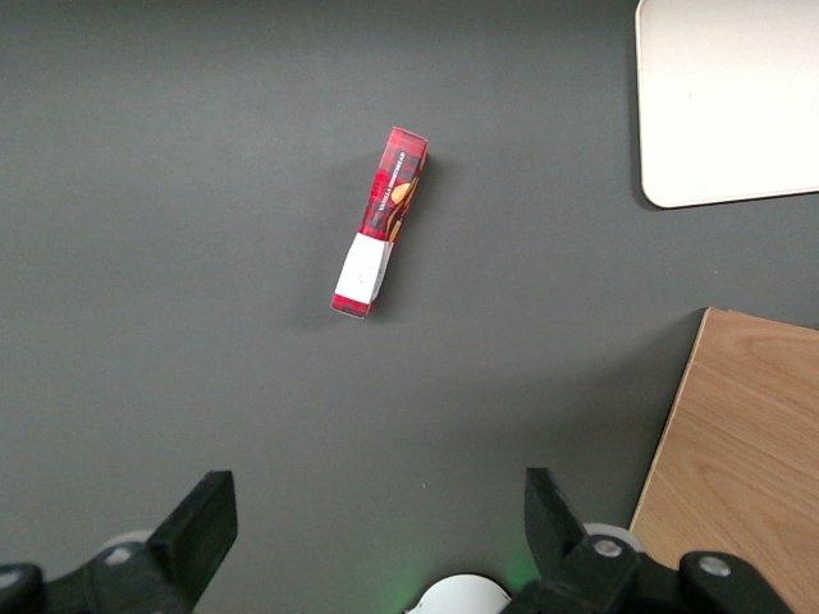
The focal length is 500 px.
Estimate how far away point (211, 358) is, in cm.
67.6
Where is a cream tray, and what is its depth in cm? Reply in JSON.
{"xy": [730, 104], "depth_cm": 61.6}
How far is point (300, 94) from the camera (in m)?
0.620
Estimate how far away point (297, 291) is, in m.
0.661
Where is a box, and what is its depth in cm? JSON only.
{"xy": [380, 221], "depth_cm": 54.9}
